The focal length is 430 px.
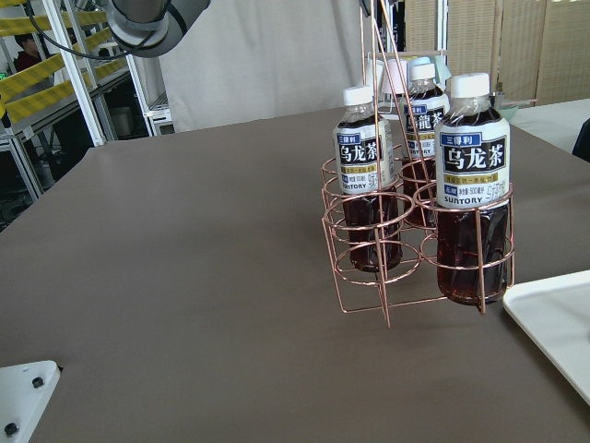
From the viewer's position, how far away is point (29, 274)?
2.398ft

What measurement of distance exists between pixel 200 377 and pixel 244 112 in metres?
1.711

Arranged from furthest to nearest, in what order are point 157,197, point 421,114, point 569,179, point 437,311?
point 157,197
point 569,179
point 437,311
point 421,114

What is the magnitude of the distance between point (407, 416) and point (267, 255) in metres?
0.343

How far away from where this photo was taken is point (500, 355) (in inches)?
17.45

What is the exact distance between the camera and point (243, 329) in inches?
21.05

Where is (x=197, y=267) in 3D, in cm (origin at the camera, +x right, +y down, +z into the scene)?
(-15.6, 7.5, 67.7)

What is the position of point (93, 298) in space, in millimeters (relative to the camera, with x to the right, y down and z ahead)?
(-304, 117, 639)

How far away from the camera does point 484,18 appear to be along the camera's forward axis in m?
1.746

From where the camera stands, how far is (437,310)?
1.692 feet

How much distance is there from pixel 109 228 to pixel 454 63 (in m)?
1.601

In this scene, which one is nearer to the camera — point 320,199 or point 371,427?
point 371,427

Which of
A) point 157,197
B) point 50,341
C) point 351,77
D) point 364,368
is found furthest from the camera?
point 351,77

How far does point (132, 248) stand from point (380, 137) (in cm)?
53.6

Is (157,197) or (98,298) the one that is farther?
(157,197)

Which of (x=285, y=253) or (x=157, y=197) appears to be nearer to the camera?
(x=285, y=253)

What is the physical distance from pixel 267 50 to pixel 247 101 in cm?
24.5

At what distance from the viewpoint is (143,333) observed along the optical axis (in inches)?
21.74

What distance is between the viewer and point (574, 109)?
140.5 cm

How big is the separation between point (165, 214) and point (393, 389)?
60.6cm

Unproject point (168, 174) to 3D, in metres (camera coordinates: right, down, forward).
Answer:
(-0.325, -0.115, 1.084)

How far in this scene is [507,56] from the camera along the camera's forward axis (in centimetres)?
184.9

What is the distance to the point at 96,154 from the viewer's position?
4.426 feet
